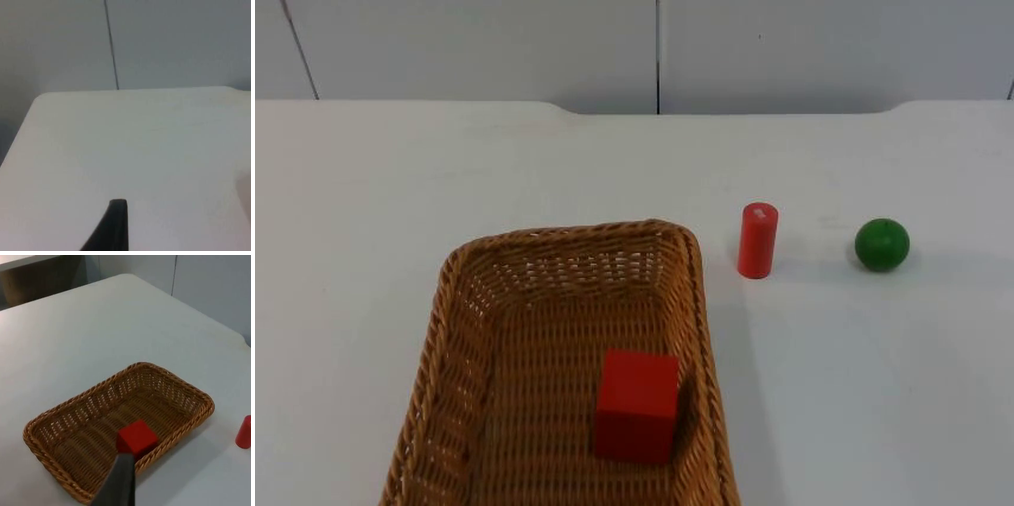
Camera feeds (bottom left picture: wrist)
<question>Compute the norm of the vector from the cube seen at [136, 438] to the basket seen at [69, 406].
A) 2.7 inches
B) 5.4 inches</question>
<answer>B</answer>
<question>Compute the norm of the vector from the spot at pixel [122, 279] to the spot at pixel [214, 401].
A) 16.6 inches
B) 7.7 inches
C) 24.4 inches
D) 11.3 inches</question>
<answer>C</answer>
<question>Compute the norm of the vector from the spot at pixel [219, 435] to the spot at pixel [222, 329].
A) 15.3 inches
B) 10.2 inches</question>
<answer>A</answer>
